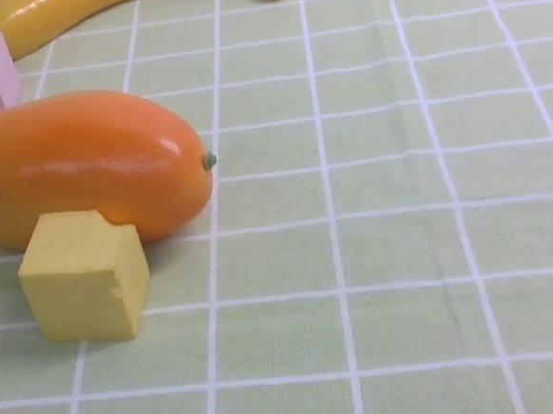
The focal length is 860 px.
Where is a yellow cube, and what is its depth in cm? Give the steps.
Position in the image: (84, 274)
Edges: (83, 211), (85, 340)
Span in pixels = √((85 − 83)² + (340 − 211)²) = 129 px
True span ≈ 5.0 cm
Distance from the camera = focal length × true span ÷ span in pixels = 860 × 5.0 ÷ 129 = 33.3 cm
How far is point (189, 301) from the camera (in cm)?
33.5
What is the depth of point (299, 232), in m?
0.352
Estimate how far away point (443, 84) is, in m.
0.408
